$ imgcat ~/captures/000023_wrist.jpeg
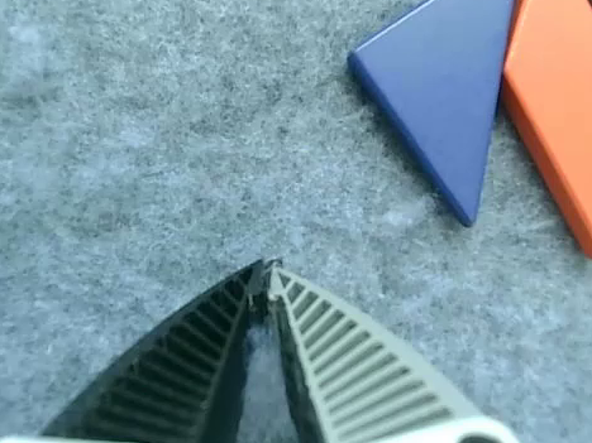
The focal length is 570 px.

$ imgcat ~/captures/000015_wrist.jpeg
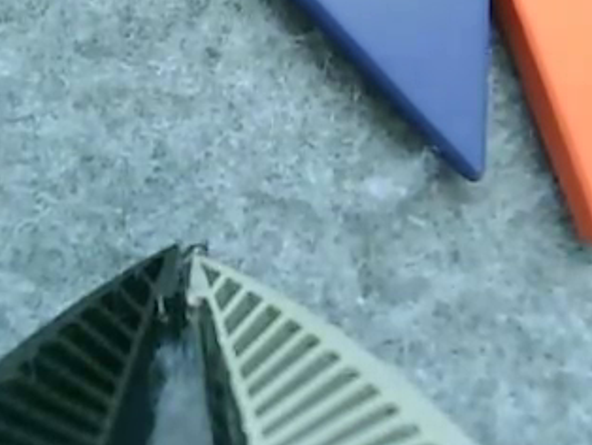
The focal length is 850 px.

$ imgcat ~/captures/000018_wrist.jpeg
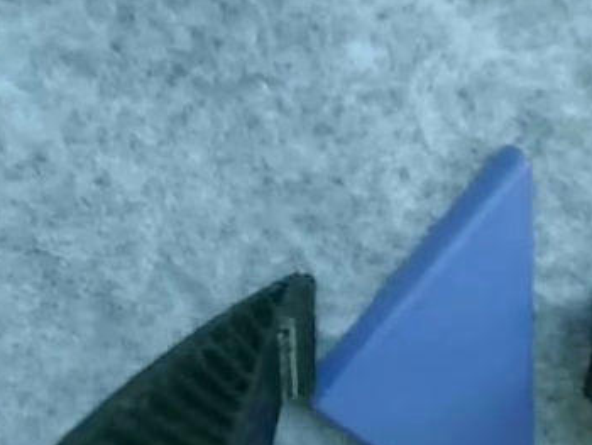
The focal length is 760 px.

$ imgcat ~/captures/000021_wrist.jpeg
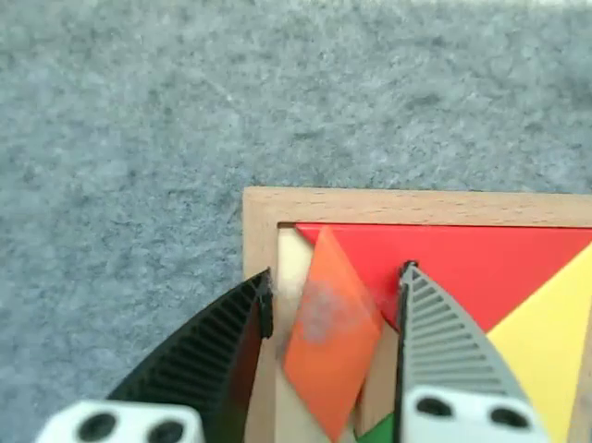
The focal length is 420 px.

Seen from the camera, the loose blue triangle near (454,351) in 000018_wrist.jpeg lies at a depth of 11.8 centimetres.
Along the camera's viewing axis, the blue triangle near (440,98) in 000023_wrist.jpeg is 12.3 centimetres out.
